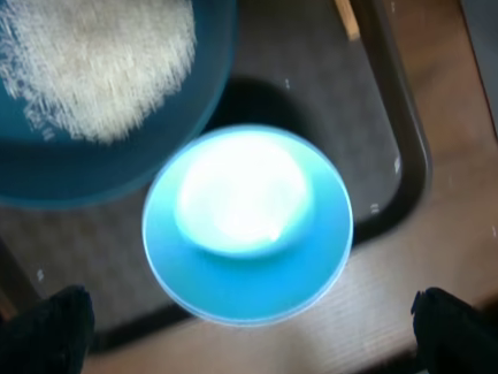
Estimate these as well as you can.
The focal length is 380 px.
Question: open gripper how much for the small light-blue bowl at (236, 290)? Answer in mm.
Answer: 120 millimeters

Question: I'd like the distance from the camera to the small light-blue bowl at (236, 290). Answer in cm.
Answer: 24.5 centimeters

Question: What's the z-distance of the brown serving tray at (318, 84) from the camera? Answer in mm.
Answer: 240 millimeters

